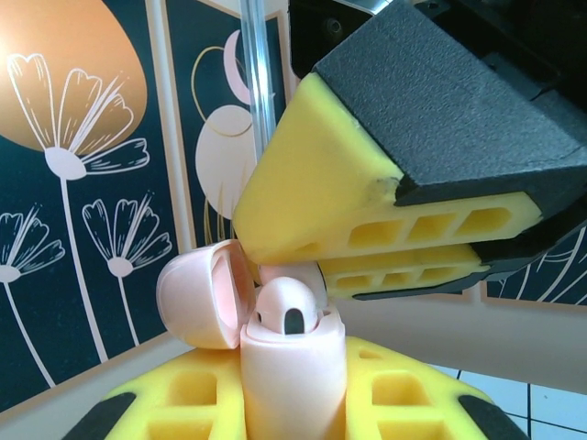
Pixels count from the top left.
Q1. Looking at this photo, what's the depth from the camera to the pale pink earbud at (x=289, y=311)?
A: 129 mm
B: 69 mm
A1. B

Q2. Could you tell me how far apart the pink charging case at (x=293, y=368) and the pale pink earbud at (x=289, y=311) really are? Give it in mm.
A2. 11 mm

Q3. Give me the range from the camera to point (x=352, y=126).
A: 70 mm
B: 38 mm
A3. A

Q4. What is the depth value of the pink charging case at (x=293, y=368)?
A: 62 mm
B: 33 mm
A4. A

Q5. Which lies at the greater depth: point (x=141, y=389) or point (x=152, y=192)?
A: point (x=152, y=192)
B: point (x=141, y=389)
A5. A

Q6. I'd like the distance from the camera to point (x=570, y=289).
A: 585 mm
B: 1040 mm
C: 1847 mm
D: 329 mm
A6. A

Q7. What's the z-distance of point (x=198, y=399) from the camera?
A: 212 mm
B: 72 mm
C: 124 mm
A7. B

